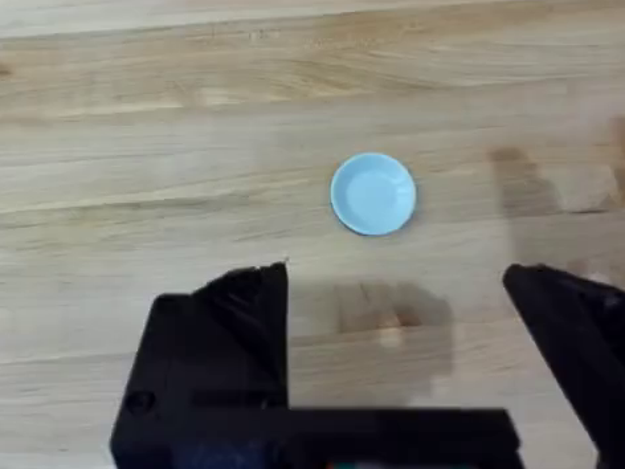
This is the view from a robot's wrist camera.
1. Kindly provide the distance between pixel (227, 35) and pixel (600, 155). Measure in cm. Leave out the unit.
38.9
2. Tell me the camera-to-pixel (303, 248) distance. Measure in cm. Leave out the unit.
45.3
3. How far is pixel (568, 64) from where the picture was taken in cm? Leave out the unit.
50.5
